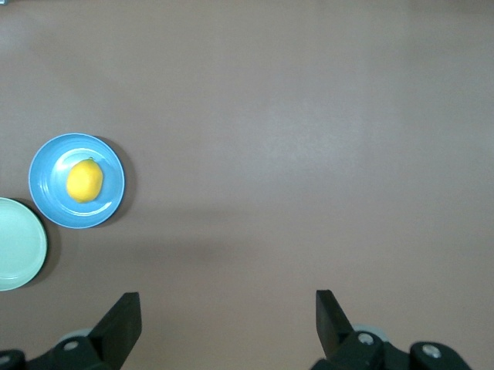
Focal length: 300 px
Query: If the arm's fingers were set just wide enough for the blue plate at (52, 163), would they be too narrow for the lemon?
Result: no
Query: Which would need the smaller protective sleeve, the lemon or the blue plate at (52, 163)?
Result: the lemon
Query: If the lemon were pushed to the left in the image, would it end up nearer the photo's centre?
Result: no
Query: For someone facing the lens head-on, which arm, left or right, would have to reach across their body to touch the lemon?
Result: left
